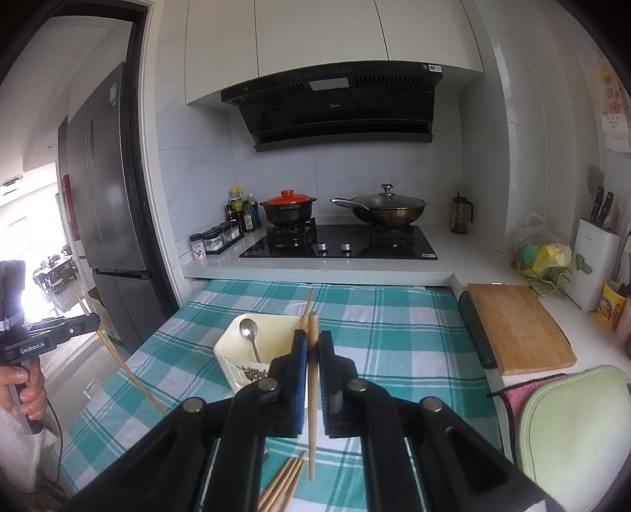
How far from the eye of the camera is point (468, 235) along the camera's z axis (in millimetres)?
962

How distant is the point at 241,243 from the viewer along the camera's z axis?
1116mm

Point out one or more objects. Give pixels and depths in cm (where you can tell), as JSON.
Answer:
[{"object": "spoon", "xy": [249, 331], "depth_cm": 46.3}, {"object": "checked tablecloth", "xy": [394, 323], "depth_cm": 58.3}, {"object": "chopstick", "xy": [306, 311]}]

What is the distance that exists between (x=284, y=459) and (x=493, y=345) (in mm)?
429

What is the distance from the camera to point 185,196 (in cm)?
92.6

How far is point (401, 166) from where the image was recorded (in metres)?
1.08

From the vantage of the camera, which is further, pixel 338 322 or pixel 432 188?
pixel 432 188

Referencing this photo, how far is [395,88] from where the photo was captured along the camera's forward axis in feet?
2.46

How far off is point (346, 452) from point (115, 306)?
1.64 metres

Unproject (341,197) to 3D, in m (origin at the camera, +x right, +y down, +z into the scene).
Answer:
(0.162, -0.394, 1.229)

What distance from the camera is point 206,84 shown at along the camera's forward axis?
74.7 cm

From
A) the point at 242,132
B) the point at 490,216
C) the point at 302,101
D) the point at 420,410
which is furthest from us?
the point at 242,132

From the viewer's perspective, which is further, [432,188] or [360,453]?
[432,188]

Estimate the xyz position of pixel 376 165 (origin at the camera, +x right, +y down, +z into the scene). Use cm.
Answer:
(33.1, -54.2, 111.0)

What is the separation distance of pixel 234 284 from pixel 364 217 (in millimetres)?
548

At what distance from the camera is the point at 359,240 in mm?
977

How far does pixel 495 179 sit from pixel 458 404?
792 mm

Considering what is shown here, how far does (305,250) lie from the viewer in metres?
0.94
